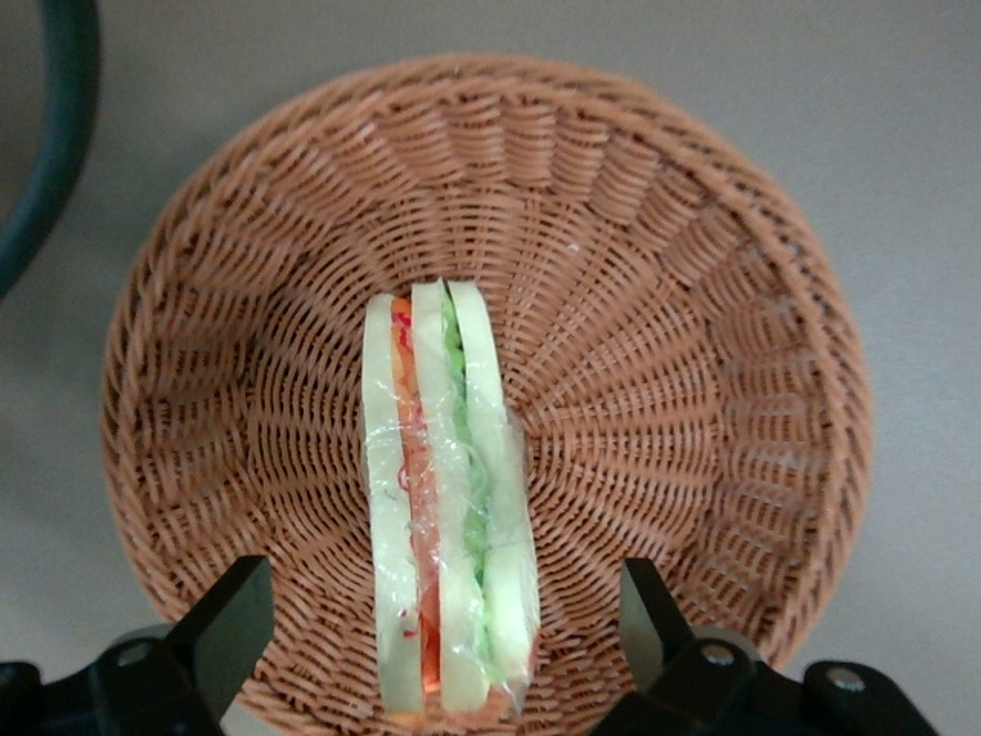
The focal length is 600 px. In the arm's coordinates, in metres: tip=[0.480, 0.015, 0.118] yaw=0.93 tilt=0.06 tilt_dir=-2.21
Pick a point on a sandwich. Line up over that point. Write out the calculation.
Sandwich: pixel (448, 506)
Where the gripper would land: (457, 541)
Offset right in the picture ≈ -0.004 m
Offset up in the picture ≈ 0.007 m
Picture right, in the arm's axes = (cos(yaw), sin(yaw)) = (cos(0.93), sin(0.93)) = (0.598, 0.802)
Picture up, in the arm's axes = (-sin(yaw), cos(yaw)) = (-0.802, 0.598)
Move = offset right · picture right + offset up · picture up = -0.004 · (0.598, 0.802) + 0.007 · (-0.802, 0.598) = (-0.008, 0.001) m
New position = tip + move = (0.480, 0.015) + (-0.008, 0.001) = (0.472, 0.016) m
Distance to move = √((-0.008)² + 0.001²) = 0.008 m
Lined up before the move (within 0.02 m)? 0.008 < 0.02, so yes
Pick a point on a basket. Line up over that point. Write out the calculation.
Basket: pixel (675, 261)
Where the gripper would land: (457, 541)
Offset right in the picture ≈ 0.081 m
Offset up in the picture ≈ 0.083 m
Picture right, in the arm's axes = (cos(yaw), sin(yaw)) = (cos(0.93), sin(0.93)) = (0.598, 0.802)
Picture up, in the arm's axes = (-sin(yaw), cos(yaw)) = (-0.802, 0.598)
Move = offset right · picture right + offset up · picture up = 0.081 · (0.598, 0.802) + 0.083 · (-0.802, 0.598) = (-0.018, 0.115) m
New position = tip + move = (0.480, 0.015) + (-0.018, 0.115) = (0.462, 0.130) m
Distance to move = √((-0.018)² + 0.115²) = 0.116 m
Lined up before the move (within 0.02 m)? 0.116 ≥ 0.02, so no
